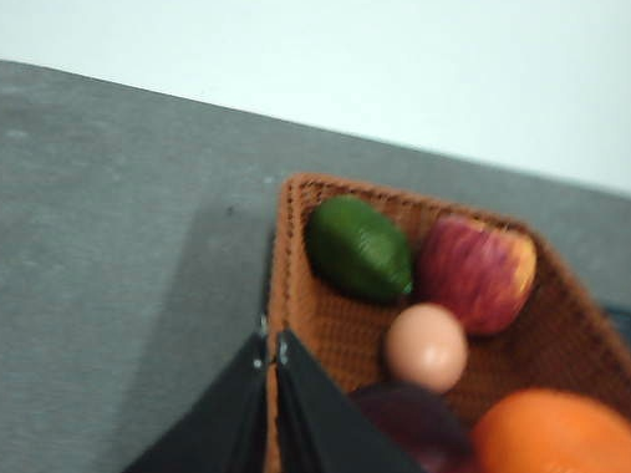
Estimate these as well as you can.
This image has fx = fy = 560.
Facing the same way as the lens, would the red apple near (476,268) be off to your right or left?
right
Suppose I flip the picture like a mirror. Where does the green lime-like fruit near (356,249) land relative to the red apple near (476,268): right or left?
right
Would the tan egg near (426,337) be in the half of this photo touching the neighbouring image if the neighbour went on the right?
yes
